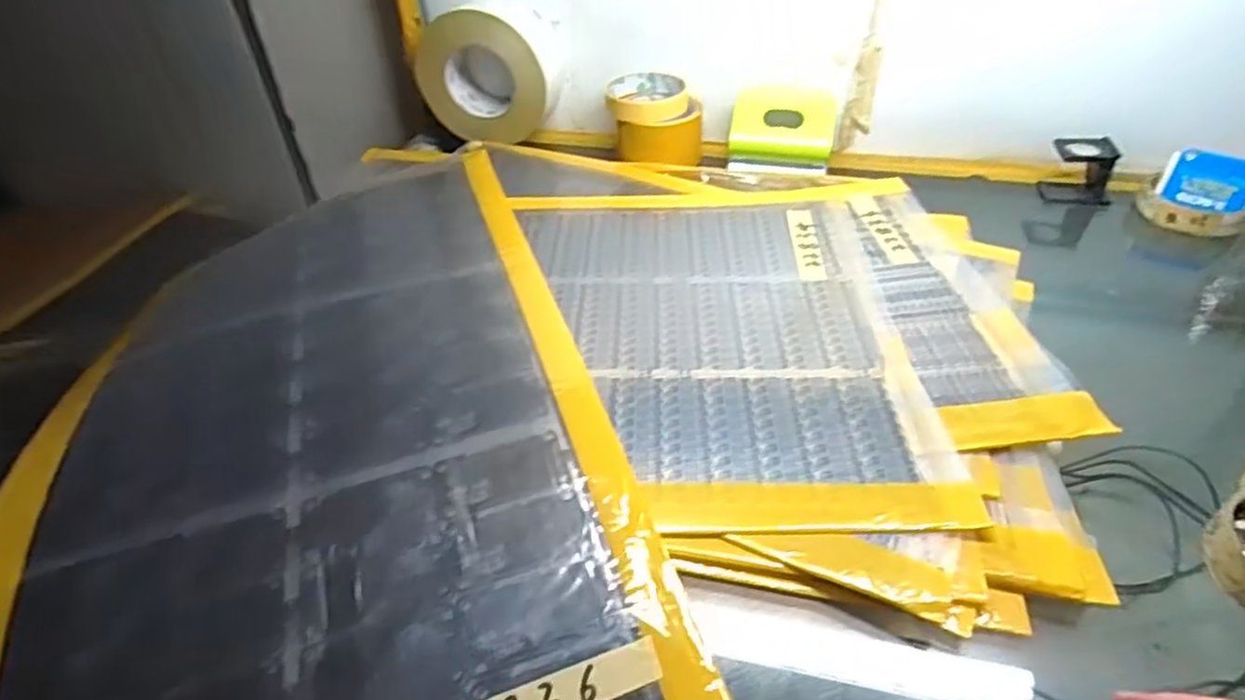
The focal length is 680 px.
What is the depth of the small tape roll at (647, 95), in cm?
69.2
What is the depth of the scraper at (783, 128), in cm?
67.1
